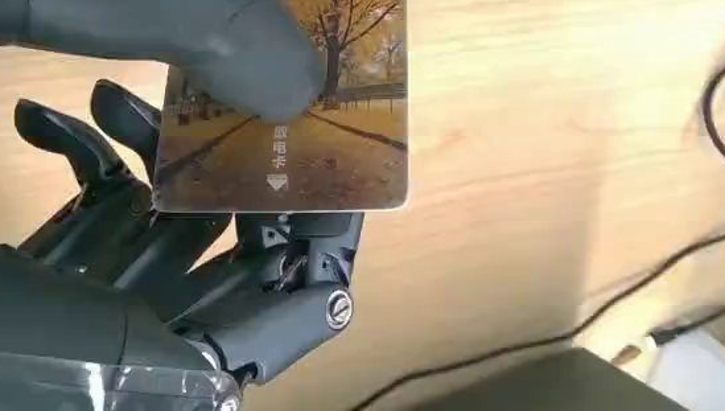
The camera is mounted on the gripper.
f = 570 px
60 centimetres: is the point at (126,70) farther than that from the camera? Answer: No
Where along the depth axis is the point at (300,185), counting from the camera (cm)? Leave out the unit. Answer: 12
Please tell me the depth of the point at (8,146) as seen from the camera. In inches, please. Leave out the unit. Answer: 9
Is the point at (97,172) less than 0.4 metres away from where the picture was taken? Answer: Yes
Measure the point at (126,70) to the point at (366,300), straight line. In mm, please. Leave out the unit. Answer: 215
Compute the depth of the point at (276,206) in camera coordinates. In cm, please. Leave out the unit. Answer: 12
